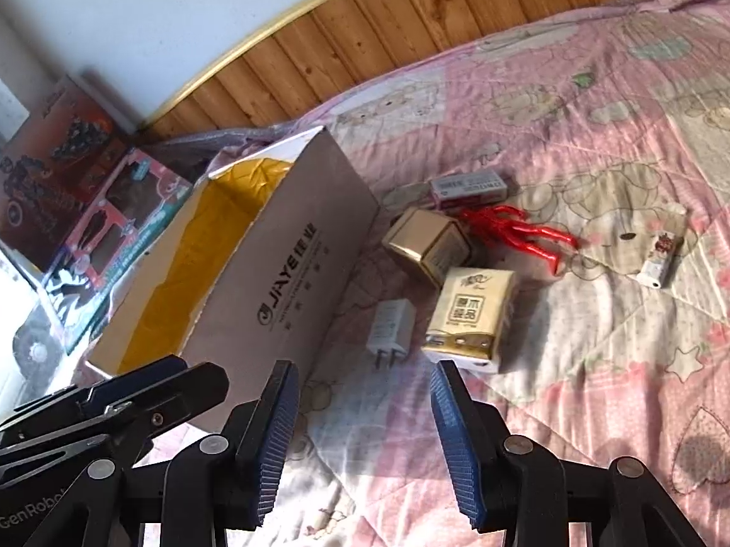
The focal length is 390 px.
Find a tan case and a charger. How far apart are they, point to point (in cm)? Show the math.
Tan case: at (424, 244), depth ≈ 29.2 cm
Charger: at (392, 331), depth ≈ 30.2 cm
Offset across the image ≈ 7.1 cm
Depth offset = 30.2 - 29.2 = 1.0 cm
Total distance = sqrt(offset across the image^2 + depth offset^2) = sqrt(7.1^2 + 1.0^2) = 7.2 cm
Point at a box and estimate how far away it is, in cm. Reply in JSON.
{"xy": [296, 282], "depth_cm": 33.9}
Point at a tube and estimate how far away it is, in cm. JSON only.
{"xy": [662, 249], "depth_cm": 21.7}
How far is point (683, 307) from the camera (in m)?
0.19
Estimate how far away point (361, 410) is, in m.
0.29
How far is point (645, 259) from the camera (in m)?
0.23
